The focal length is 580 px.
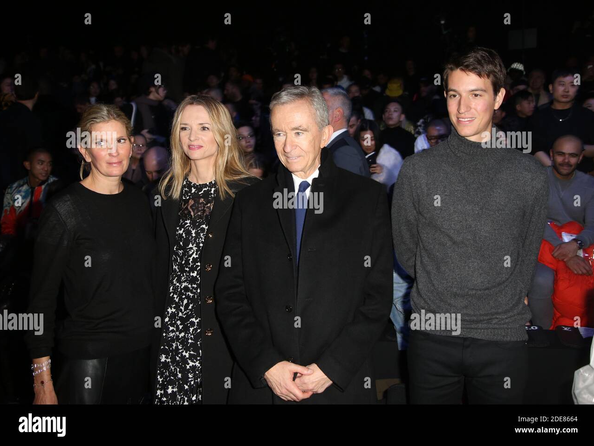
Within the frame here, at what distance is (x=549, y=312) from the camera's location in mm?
4242

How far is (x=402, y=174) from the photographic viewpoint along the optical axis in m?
2.43

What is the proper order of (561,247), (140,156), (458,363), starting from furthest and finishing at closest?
(140,156)
(561,247)
(458,363)

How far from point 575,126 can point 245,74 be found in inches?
257

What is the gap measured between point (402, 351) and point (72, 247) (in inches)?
88.0

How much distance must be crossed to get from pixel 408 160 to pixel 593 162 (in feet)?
13.5

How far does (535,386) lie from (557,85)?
357 cm

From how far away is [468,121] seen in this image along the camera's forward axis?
228cm

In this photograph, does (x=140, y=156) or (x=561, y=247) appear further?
(x=140, y=156)

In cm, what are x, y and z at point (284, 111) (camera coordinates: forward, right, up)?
(230, -5, 45)

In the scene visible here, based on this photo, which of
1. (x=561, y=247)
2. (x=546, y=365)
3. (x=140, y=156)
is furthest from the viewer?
(x=140, y=156)

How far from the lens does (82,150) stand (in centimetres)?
263

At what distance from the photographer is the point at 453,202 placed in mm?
2288

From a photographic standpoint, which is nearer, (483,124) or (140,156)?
(483,124)

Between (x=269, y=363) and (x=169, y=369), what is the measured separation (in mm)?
659

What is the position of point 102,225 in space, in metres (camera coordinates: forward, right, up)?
(2.56, -0.87, -0.01)

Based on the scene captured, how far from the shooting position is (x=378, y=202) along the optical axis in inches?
92.7

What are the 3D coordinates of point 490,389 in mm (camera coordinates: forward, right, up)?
(2262, 763, -656)

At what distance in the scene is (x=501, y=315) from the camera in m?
2.26

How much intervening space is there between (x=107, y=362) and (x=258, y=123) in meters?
6.01

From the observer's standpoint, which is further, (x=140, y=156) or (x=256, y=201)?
(x=140, y=156)

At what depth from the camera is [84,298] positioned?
8.32ft

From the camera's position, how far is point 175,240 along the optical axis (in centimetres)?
275
